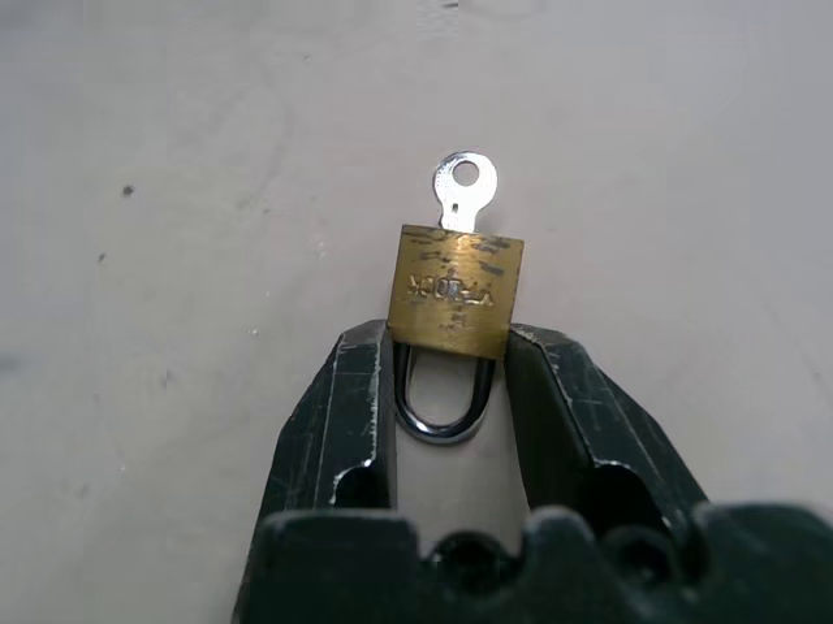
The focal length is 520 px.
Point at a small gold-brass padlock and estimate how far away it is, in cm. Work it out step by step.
Position in the image: (456, 278)
Endpoints: (393, 282), (513, 300)
Apparent size = √((513 - 393)² + (300 - 282)²) = 121 px
Actual size ≈ 2.4 cm
Depth = focal length · actual size / apparent size = 520 · 2.4 / 121 = 10.3 cm
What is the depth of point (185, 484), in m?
0.10
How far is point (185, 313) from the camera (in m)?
0.11
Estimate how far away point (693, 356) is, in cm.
11.1
